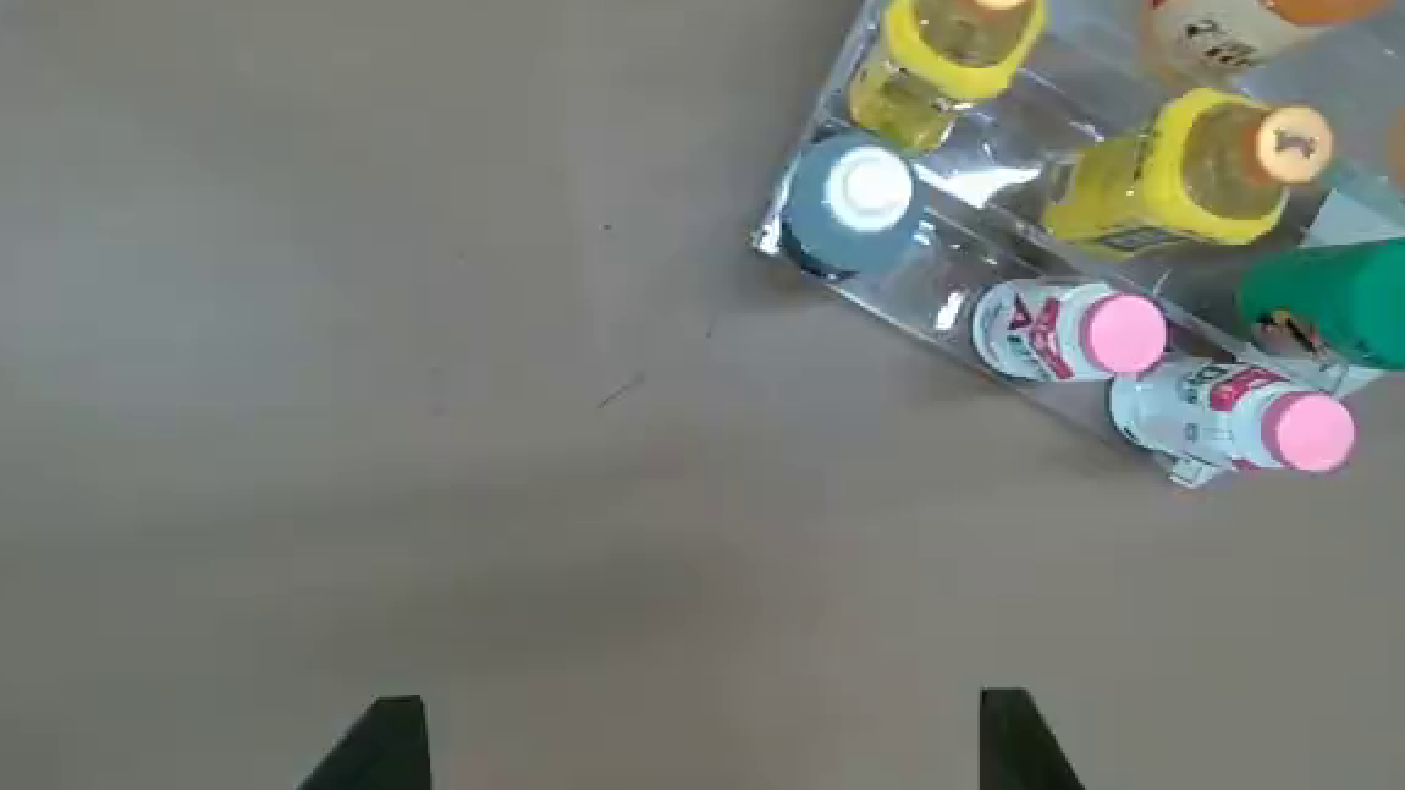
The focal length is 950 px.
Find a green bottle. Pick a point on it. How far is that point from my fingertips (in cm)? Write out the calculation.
Where the fingertips would meet: pixel (713, 698), depth: about 15.6 cm
Green bottle: pixel (1398, 299), depth: about 43.8 cm
Ahead = object depth - fingertip depth = 43.8 - 15.6 = 28.2 cm
Right of the fingertips: about 30.4 cm
Down from the fingertips: about -8.6 cm
Total distance = sqrt(ahead^2 + right^2 + down^2) = sqrt(28.2^2 + 30.4^2 + (-8.6)^2) = 42.3 cm
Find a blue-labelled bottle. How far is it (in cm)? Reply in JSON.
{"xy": [846, 204], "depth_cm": 43.8}
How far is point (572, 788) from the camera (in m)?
0.680
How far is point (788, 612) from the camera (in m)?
0.674
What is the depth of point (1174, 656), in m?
0.679
